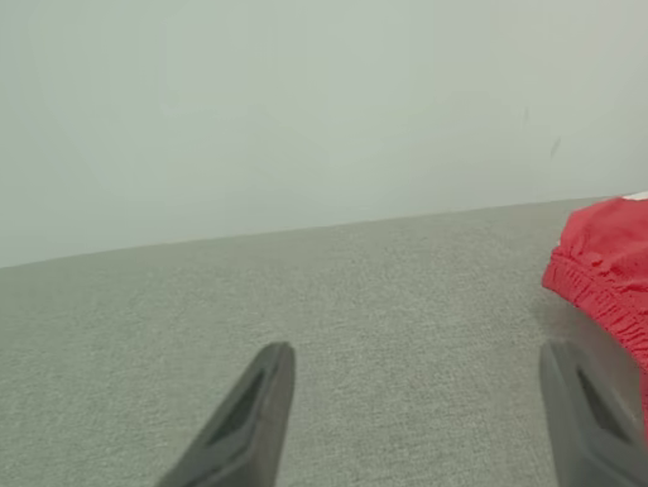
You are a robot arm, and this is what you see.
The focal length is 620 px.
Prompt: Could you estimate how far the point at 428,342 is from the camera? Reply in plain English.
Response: Looking through the camera, the point at 428,342 is about 30.7 cm away.

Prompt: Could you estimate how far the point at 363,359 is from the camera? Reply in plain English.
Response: Looking through the camera, the point at 363,359 is about 30.2 cm away.

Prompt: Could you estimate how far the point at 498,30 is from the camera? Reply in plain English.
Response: Looking through the camera, the point at 498,30 is about 60.5 cm away.

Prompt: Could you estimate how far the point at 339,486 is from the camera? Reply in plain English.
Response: Looking through the camera, the point at 339,486 is about 23.3 cm away.

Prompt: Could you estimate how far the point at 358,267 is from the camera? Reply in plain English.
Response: Looking through the camera, the point at 358,267 is about 39.6 cm away.

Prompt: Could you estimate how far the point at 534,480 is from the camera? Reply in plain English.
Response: Looking through the camera, the point at 534,480 is about 22.1 cm away.

